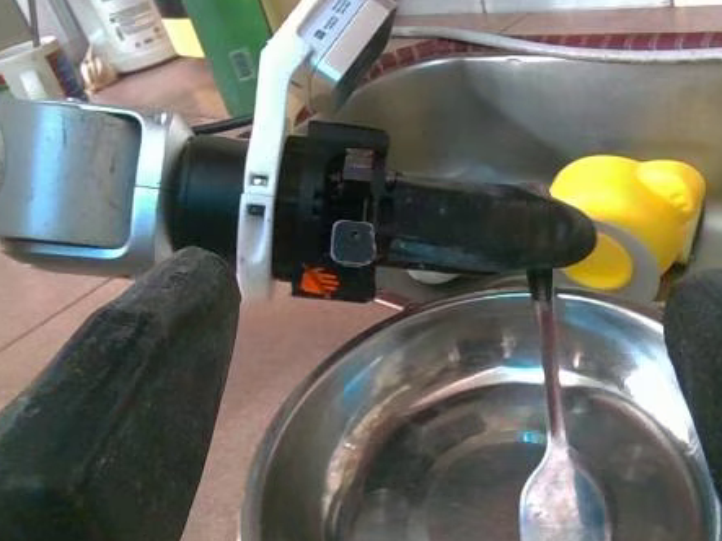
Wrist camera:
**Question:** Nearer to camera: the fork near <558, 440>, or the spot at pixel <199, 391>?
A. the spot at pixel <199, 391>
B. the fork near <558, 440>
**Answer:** A

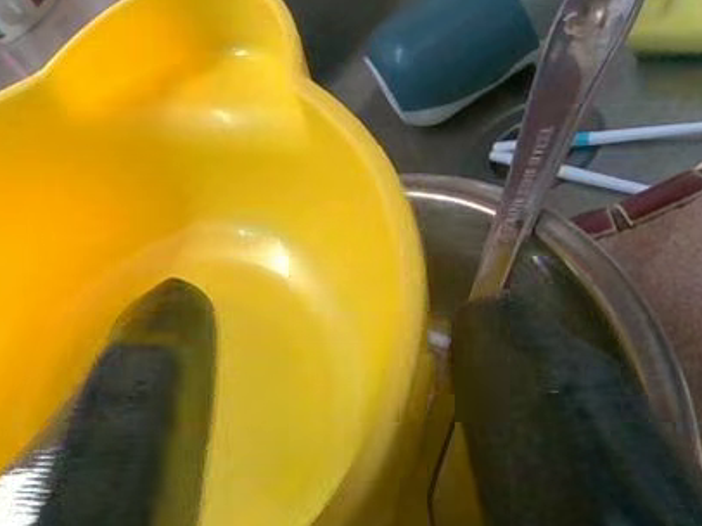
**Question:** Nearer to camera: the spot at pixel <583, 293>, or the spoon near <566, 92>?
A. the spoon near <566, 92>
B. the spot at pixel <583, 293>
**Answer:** B

